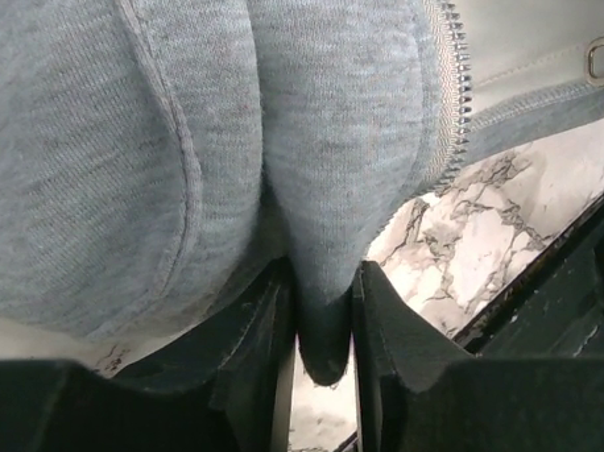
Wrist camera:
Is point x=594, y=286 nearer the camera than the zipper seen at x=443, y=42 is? nope
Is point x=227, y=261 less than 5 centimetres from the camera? nope
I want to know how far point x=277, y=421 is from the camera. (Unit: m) 0.121 metres
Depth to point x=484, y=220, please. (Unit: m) 0.269 metres
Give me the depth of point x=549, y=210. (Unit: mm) 304 millimetres
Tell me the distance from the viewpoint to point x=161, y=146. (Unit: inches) 4.2 inches
